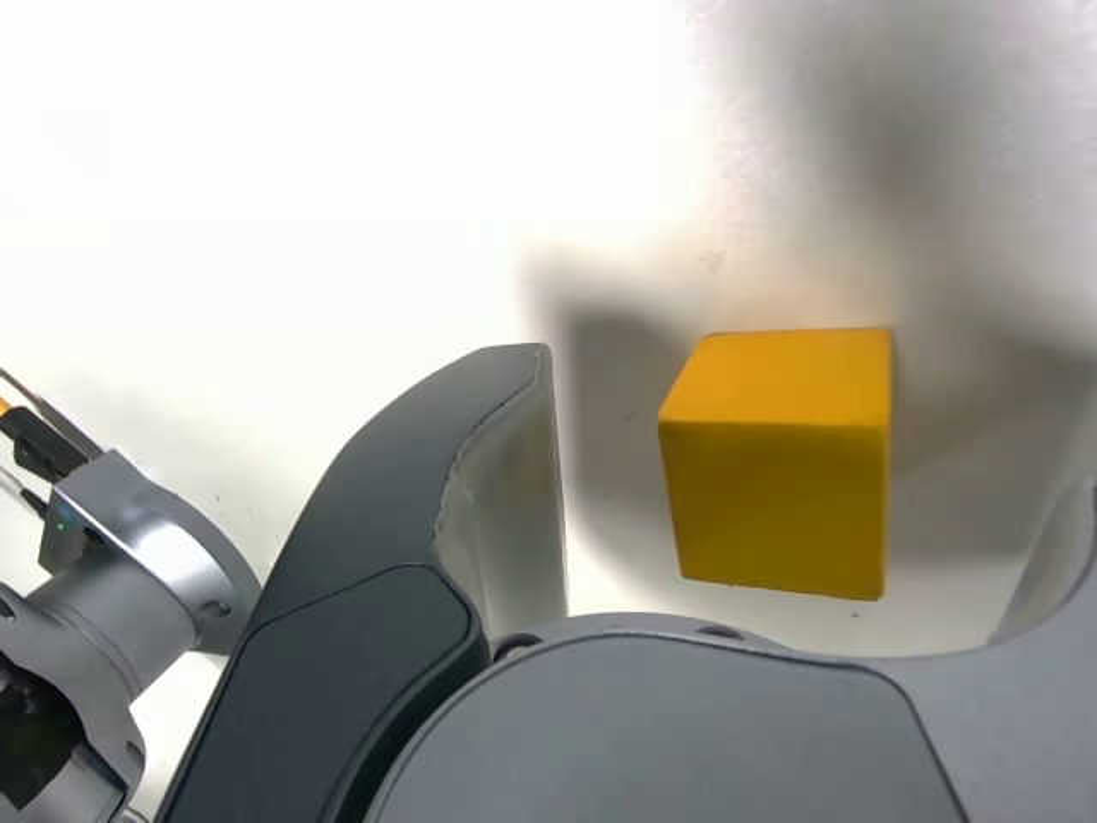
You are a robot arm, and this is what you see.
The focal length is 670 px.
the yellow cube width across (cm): 3.8
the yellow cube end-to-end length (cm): 5.4
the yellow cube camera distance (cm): 11.6
